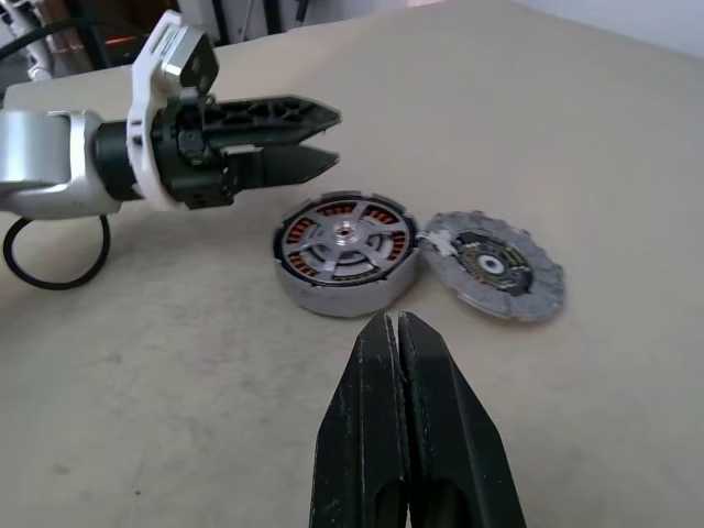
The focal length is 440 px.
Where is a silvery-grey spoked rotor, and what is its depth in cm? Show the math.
Pixel: (490, 261)
Edges: (423, 234), (563, 297)
Apparent size = √((563 − 423)² + (297 − 234)²) = 154 px
True size ≈ 8.2 cm
Distance = focal length × true size ÷ apparent size = 440 × 8.2 ÷ 154 = 23.4 cm
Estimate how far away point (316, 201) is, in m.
0.28
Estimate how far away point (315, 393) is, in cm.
20.8
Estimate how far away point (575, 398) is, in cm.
19.4
